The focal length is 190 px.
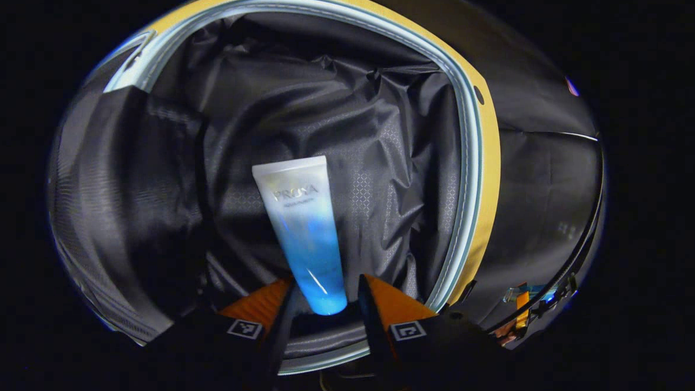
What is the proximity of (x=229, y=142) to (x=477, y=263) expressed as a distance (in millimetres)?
526

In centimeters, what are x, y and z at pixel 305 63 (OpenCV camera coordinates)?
(-3.4, -13.3, 12.3)

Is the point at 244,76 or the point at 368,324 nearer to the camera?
the point at 368,324

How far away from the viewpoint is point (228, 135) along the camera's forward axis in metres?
0.11

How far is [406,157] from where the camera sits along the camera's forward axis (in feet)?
0.54

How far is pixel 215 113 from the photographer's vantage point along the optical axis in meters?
0.10

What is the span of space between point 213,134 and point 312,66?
0.11 metres

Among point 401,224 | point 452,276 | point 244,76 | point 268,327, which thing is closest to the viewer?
point 268,327

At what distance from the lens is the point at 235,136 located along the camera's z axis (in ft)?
0.37

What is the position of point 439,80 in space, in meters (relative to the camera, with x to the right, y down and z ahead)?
(0.088, -0.122, 0.126)

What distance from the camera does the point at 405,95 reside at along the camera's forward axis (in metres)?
0.16

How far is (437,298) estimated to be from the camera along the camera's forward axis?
0.14m

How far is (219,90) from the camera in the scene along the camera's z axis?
3.81 inches

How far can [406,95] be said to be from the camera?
0.16m

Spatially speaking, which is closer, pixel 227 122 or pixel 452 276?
pixel 227 122

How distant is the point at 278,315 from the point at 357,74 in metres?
0.22

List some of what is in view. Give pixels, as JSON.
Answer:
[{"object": "white-to-blue tube", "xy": [303, 221]}, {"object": "dark mesh panel", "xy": [119, 185]}]

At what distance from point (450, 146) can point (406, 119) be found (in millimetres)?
54
